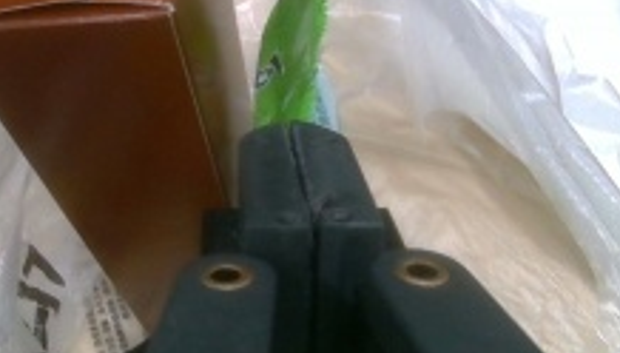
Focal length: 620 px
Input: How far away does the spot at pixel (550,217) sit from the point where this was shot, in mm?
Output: Approx. 287mm
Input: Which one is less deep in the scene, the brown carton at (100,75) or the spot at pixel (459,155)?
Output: The brown carton at (100,75)
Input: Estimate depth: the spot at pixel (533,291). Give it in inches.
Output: Approx. 10.7in
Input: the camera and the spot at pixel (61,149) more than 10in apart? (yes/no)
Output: No
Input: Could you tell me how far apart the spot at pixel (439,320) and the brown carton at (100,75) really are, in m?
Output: Approx. 0.085m
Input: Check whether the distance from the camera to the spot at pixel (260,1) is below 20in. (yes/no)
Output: Yes
